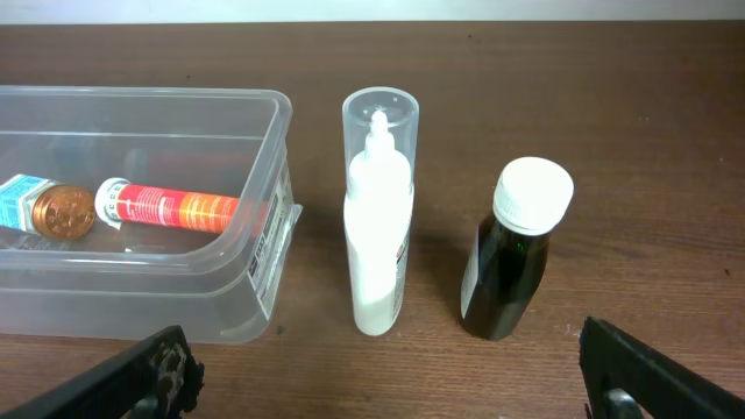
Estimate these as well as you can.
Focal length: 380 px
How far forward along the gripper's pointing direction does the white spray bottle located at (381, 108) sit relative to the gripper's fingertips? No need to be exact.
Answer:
8 cm
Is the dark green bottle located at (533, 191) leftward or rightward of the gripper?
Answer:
right
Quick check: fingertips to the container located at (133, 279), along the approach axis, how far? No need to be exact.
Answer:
6 cm
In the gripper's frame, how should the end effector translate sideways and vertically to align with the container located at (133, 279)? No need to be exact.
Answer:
10 cm to the left; 3 cm down
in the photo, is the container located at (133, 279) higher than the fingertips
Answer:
yes
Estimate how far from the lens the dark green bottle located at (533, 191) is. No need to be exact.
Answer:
15 cm
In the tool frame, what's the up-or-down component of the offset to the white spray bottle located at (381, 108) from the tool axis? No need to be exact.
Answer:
4 cm up
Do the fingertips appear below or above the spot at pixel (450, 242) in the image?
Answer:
below
